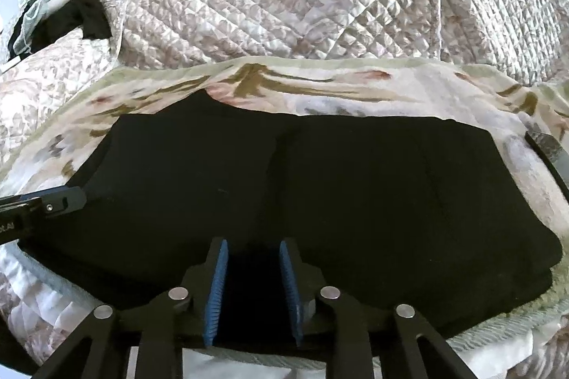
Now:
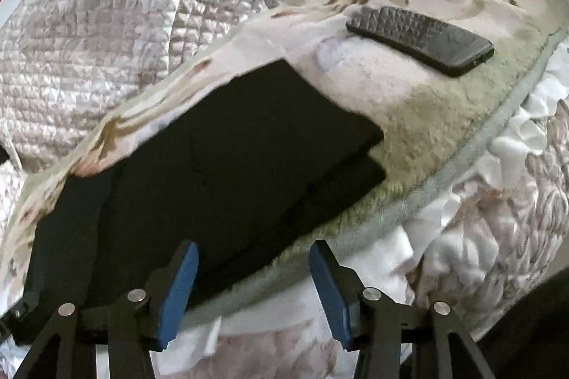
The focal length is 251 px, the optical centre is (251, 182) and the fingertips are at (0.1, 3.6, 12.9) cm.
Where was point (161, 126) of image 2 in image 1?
[341, 110]
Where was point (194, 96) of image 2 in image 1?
[381, 103]
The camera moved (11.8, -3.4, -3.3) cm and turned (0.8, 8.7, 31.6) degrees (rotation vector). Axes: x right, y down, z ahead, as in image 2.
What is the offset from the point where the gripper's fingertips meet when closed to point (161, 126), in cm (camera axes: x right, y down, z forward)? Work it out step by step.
In image 1: (341, 110)
Lens distortion: too large to triangulate
Depth by eye ≈ 29.9 cm
Right of the camera ≈ -11.4 cm
Down from the camera ≈ -7.1 cm
From the fingertips = (right, down, depth) − fingertips = (-11.4, -7.1, 29.9) − (0.1, 3.6, 12.9) = (-11.5, -10.7, 17.0) cm
Between the fingers? no
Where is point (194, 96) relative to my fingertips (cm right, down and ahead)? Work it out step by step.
In image 1: (381, 103)
Lens distortion: too large to triangulate
Depth by eye ≈ 31.3 cm
Right of the camera ≈ -7.5 cm
Down from the camera ≈ -11.4 cm
From the fingertips = (right, down, depth) − fingertips = (-7.5, -11.4, 31.3) − (0.1, 3.6, 12.9) = (-7.6, -15.0, 18.4) cm
Between the fingers? no
